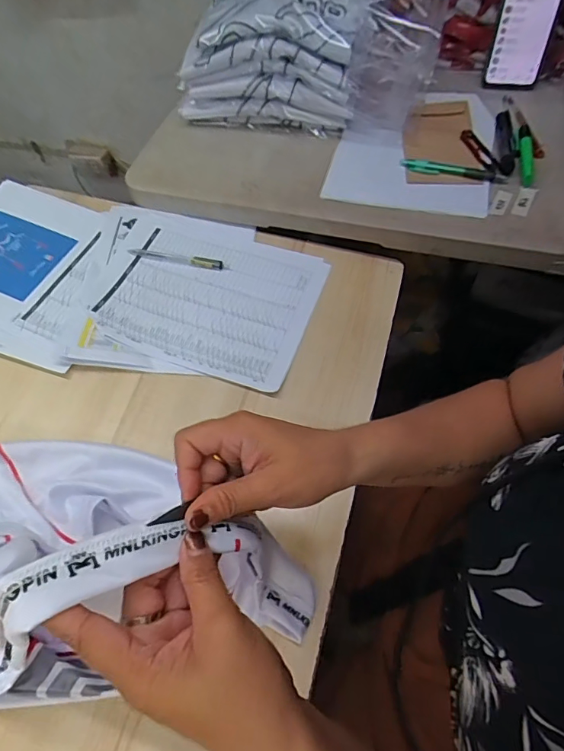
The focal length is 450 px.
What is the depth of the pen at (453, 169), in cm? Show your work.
Edges: (402, 165), (505, 177)
Physical span parallel to the image plane ≈ 14.3 cm
Apparent span = √((505 - 402)² + (177 - 165)²) = 104 px
Depth = focal length × physical span / apparent span = 450 × 14.3 / 104 = 61.9 cm
